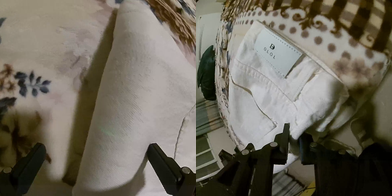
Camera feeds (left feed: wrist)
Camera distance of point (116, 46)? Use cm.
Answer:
10.2 cm
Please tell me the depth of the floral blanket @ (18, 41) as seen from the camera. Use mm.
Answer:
99 mm
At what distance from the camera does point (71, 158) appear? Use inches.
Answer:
4.3 in
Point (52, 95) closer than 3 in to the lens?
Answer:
No
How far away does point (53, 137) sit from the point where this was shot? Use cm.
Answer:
10.7 cm
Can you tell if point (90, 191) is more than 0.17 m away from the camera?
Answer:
No
